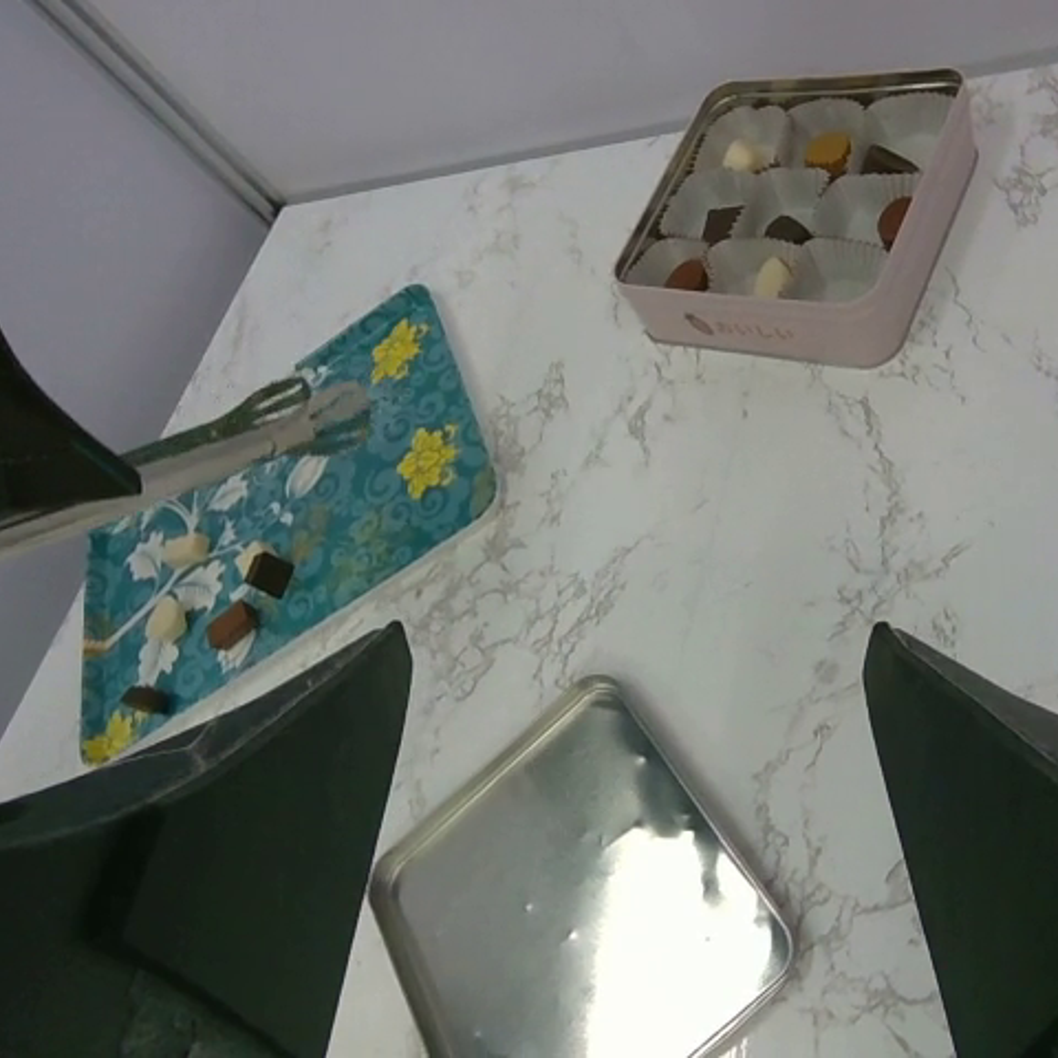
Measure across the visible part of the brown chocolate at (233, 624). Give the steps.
Real size ~ 3.8 cm
Edges: (211, 641), (255, 608)
Apparent size = sqrt((255 - 211)**2 + (641 - 608)**2) = 55 px
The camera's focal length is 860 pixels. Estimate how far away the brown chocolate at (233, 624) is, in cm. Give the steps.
Distance from the camera = focal length * real size / apparent size = 860 * 3.8 / 55 = 59.4 cm
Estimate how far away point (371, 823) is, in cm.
12.9
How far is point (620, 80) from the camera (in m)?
0.695
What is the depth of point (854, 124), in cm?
55.9
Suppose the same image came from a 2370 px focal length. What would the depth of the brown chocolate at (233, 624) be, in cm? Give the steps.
Distance from the camera = focal length * real size / apparent size = 2370 * 3.8 / 55 = 163.7 cm
